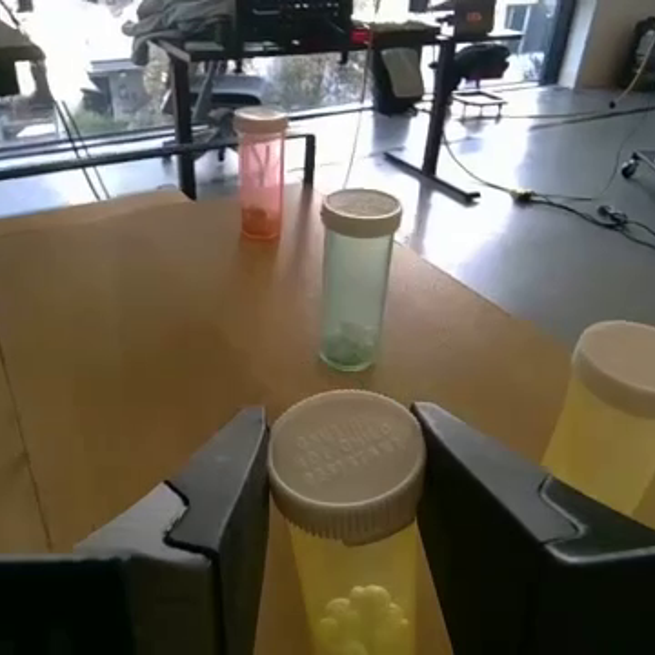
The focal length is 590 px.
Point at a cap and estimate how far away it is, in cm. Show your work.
Pixel: (346, 448)
Edges: (346, 392), (346, 543)
Size in the image = 543 − 392 = 151 px
Real size ≈ 2.5 cm
Depth = focal length × real size ÷ size in the image = 590 × 2.5 ÷ 151 = 9.8 cm
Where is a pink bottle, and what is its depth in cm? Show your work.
Pixel: (262, 124)
Edges: (261, 108), (261, 239)
Size in the image = 239 − 108 = 131 px
Real size ≈ 6.6 cm
Depth = focal length × real size ÷ size in the image = 590 × 6.6 ÷ 131 = 29.7 cm
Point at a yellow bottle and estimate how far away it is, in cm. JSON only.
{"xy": [643, 373], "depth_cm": 12.2}
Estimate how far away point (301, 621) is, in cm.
14.1
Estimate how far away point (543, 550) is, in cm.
6.0
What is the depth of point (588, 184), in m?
3.19
